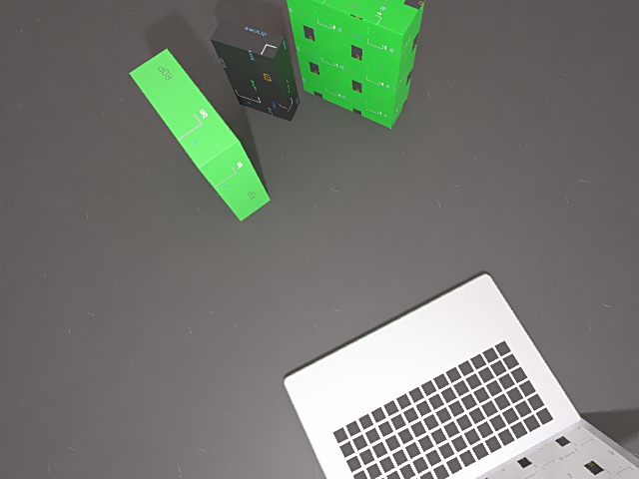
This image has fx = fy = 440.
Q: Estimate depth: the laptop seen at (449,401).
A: Close to 58.3 centimetres.
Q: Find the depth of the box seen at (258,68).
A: The camera is 62.4 centimetres from the box seen at (258,68).
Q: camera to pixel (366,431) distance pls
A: Roughly 58.2 centimetres from the viewpoint.
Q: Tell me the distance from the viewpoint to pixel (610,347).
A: Depth: 59.7 centimetres.
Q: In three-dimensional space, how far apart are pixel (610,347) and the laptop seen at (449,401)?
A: Estimated: 23.2 centimetres.
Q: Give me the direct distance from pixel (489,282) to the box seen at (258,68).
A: Best guess: 44.6 centimetres.
